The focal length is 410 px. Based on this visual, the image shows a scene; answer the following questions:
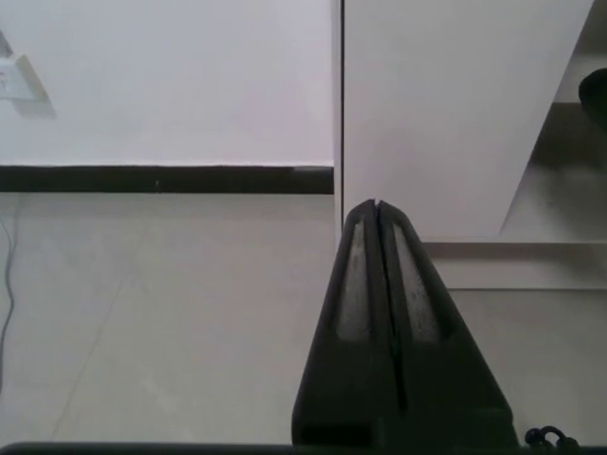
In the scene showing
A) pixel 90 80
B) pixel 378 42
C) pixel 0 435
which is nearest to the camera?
pixel 378 42

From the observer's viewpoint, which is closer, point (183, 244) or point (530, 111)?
point (530, 111)

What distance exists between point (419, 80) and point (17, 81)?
25.48 inches

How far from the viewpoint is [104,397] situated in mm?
595

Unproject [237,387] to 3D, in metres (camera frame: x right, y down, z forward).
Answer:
(-0.093, 0.228, 0.590)

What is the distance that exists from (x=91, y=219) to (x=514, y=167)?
2.443ft

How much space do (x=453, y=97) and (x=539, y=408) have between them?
44.8 cm

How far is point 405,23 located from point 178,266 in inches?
21.41

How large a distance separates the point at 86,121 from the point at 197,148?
0.19 m

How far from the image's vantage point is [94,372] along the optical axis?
0.62 metres

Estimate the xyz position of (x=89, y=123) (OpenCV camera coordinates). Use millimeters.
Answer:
(-380, -186, 765)

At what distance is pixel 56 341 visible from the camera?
66.0cm

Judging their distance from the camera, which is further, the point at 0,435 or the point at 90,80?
the point at 90,80

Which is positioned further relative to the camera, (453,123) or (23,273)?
(23,273)

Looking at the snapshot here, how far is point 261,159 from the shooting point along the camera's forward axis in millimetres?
792

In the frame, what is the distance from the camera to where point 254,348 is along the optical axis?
2.064ft

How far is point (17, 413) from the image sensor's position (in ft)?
1.94

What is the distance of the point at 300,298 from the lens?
2.231 ft

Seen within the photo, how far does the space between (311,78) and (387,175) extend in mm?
267

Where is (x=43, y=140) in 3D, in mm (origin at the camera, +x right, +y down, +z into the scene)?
(-476, -160, 797)

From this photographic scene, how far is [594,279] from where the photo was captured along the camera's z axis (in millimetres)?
658

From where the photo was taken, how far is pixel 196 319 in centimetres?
66.9

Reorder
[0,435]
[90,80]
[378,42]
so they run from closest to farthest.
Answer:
[378,42]
[0,435]
[90,80]
